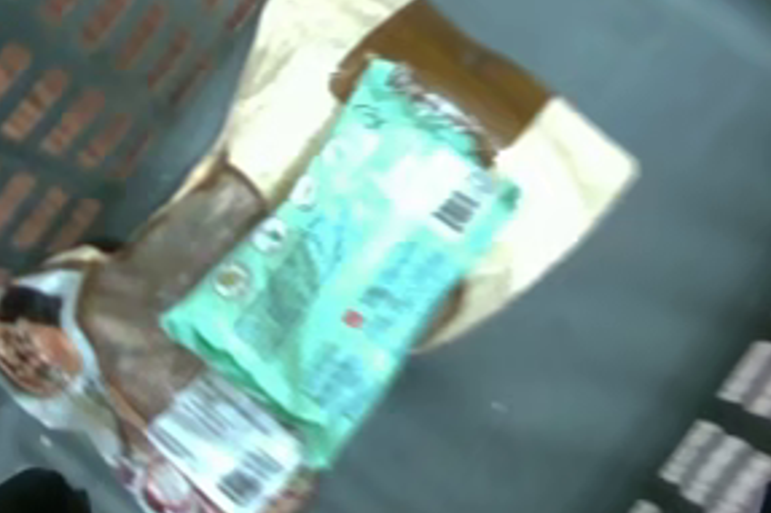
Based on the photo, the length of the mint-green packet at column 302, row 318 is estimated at 5 inches.
